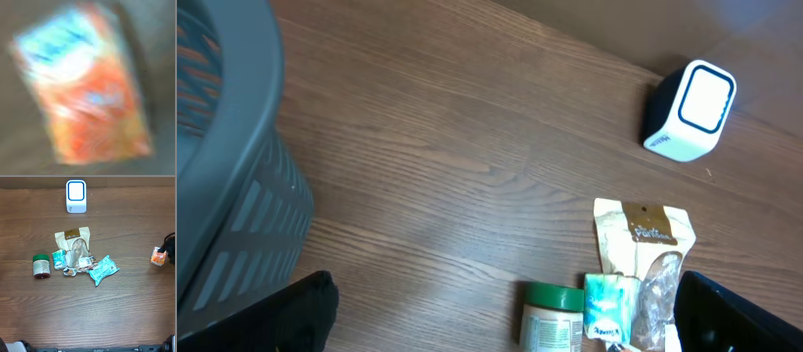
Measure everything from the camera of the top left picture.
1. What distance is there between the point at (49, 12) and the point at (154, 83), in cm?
Roughly 6.9 cm
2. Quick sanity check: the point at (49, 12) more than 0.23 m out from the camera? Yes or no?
No
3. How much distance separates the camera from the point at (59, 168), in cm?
Roughly 18.6 cm
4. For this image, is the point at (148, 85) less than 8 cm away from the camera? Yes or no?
No
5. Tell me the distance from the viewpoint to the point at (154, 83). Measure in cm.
Roughly 14.8 cm
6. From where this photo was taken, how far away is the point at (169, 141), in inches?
Roughly 6.1 in
